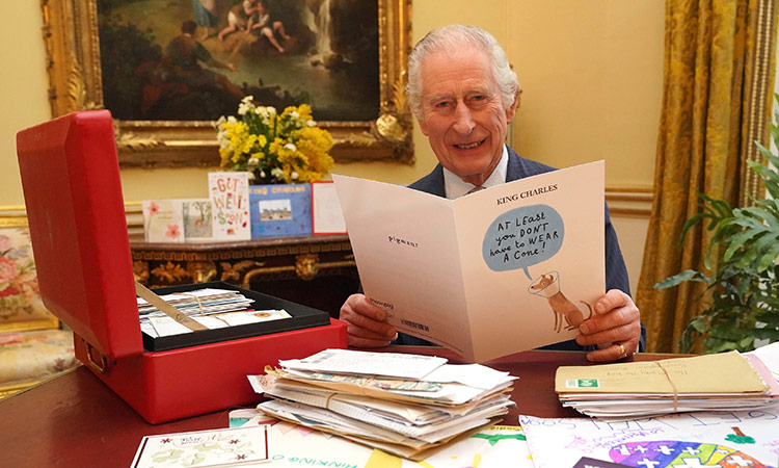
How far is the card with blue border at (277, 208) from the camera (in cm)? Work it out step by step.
Opposite edges: (250, 211), (312, 211)
Actual span ≈ 29.7 cm
Span in the image = 312 − 250 = 62 px
Focal length ≈ 650 px
Distance = focal length × actual span / span in the image = 650 × 29.7 / 62 = 311.4 cm
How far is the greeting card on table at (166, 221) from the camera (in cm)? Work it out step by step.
Opposite edges: (163, 199), (163, 243)
Actual span ≈ 19.7 cm
Span in the image = 243 − 199 = 44 px
Distance = focal length × actual span / span in the image = 650 × 19.7 / 44 = 291.0 cm
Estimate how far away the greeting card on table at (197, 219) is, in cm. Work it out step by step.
Opposite edges: (197, 198), (197, 240)
Actual span ≈ 18.9 cm
Span in the image = 240 − 198 = 42 px
Distance = focal length × actual span / span in the image = 650 × 18.9 / 42 = 292.5 cm
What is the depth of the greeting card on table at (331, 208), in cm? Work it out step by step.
Opposite edges: (327, 180), (329, 234)
Actual span ≈ 26.3 cm
Span in the image = √((329 − 327)² + (234 − 180)²) = 54 px
Distance = focal length × actual span / span in the image = 650 × 26.3 / 54 = 316.6 cm
